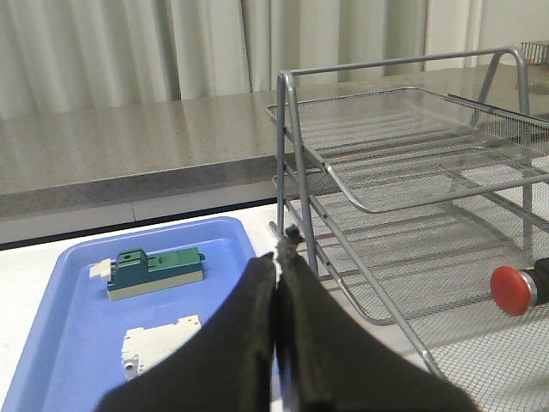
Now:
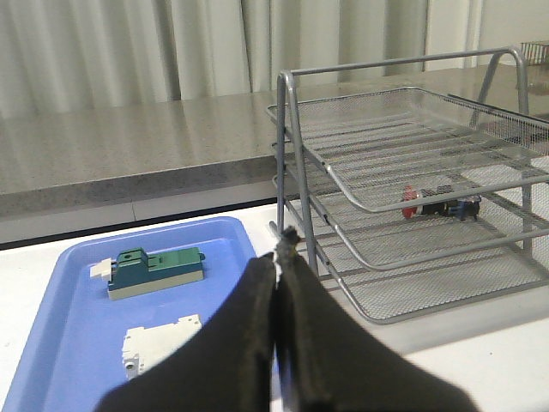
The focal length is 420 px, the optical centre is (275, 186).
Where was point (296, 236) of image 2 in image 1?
[298, 235]
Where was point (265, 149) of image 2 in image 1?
[265, 149]
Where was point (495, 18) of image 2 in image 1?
[495, 18]
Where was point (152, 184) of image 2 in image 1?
[152, 184]
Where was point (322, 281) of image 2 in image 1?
[323, 282]
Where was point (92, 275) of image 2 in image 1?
[91, 276]
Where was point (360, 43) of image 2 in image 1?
[360, 43]
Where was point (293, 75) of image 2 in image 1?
[293, 75]
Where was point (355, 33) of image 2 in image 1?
[355, 32]
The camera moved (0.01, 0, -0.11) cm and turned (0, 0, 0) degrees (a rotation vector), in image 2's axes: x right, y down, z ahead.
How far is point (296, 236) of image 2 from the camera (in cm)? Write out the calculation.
Match in image 1: (298, 235)
Lens distortion: small
Without the rotation = (298, 235) rotated by (0, 0, 0) degrees = (298, 235)
Disparity in x = 298 - 296 = 2 px, too small to triangulate
Estimated depth ≈ 14.6 cm
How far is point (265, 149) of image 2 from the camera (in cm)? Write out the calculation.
Match in image 1: (265, 149)
Lens distortion: small
Without the rotation = (265, 149) rotated by (0, 0, 0) degrees = (265, 149)
Disparity in x = 265 - 265 = 0 px, too small to triangulate
Estimated depth ≈ 75.8 cm
